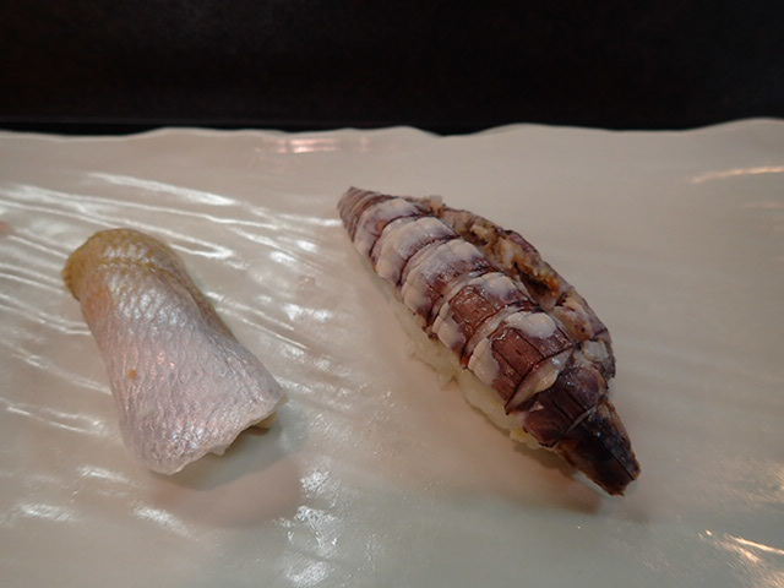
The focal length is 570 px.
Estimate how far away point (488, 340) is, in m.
0.13
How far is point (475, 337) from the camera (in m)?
0.13
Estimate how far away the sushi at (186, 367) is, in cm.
13.0
